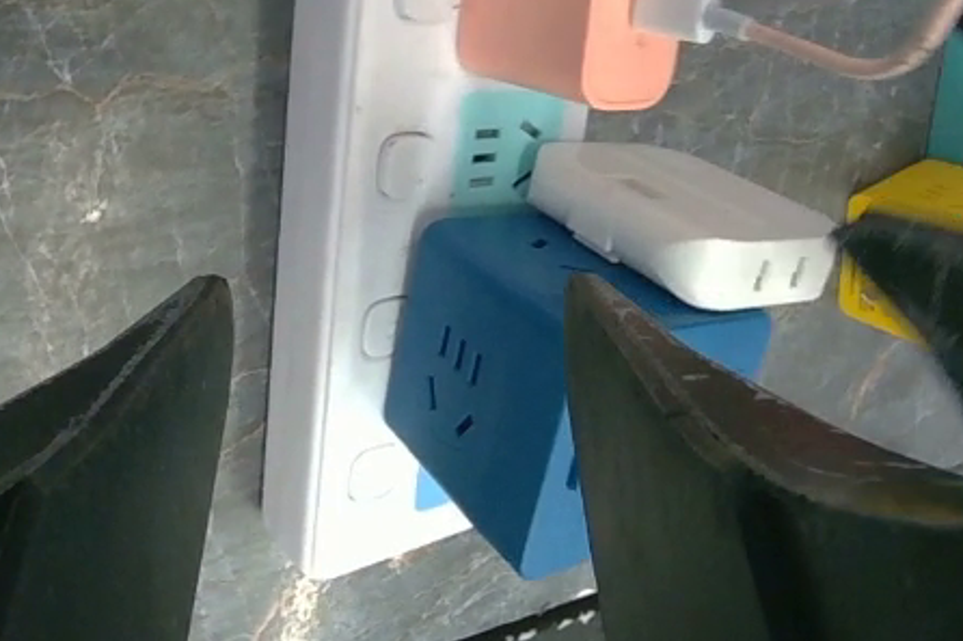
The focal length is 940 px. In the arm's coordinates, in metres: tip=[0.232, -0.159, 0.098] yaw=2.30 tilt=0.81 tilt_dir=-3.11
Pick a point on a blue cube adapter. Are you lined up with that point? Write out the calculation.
Blue cube adapter: at (534, 396)
Spot straight below the gripper: (179, 169)
Gap right in the image ≈ 0.041 m
Gap up in the image ≈ -0.035 m
Image right, in the arm's axes = (cos(yaw), sin(yaw)) = (cos(2.30), sin(2.30)) = (-0.666, 0.746)
Image up, in the arm's axes = (-sin(yaw), cos(yaw)) = (-0.746, -0.666)
Move = gap right * image right + gap up * image up = 0.041 * (-0.666, 0.746) + (-0.035) * (-0.746, -0.666) = (-0.001, 0.054) m
Goal = tip + move = (0.232, -0.159) + (-0.001, 0.054) = (0.231, -0.105) m
Distance to move = sqrt((-0.001)^2 + 0.054^2) = 0.054 m
Lined up (within 0.02 m)? 0.054 >= 0.02, so no
